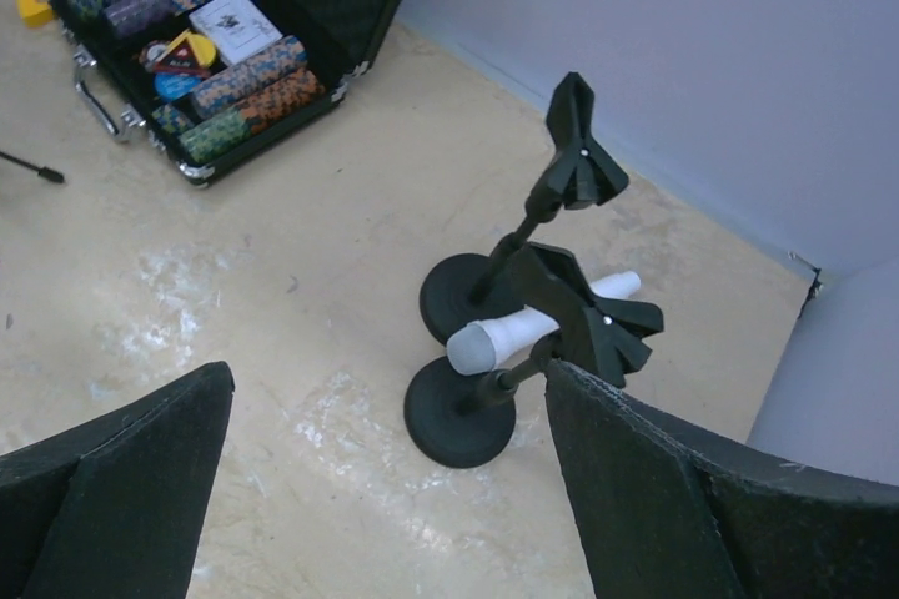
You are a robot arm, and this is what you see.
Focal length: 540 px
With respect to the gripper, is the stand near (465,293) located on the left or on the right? Confirmed: right.
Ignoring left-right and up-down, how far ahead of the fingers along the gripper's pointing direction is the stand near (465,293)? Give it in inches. About 12.2 inches.
